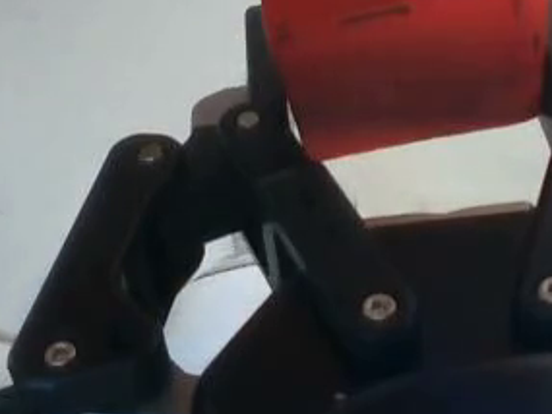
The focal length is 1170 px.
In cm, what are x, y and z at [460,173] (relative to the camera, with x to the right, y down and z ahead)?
(9.9, -1.8, 63.5)

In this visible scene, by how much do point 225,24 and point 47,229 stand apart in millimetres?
192

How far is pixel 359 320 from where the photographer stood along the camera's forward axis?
0.138 m

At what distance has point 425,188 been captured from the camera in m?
0.643

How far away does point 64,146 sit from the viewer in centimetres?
53.4

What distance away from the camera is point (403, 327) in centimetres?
13.6

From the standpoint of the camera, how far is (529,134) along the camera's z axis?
606mm

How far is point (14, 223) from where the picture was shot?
596 millimetres

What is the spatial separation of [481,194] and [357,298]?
0.536m

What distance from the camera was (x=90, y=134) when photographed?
52.9 cm

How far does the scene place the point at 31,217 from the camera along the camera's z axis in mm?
593

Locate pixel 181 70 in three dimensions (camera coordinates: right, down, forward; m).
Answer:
(-0.040, -0.057, 0.492)

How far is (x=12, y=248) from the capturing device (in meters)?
0.622

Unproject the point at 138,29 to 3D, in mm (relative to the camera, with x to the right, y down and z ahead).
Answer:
(-54, -69, 460)
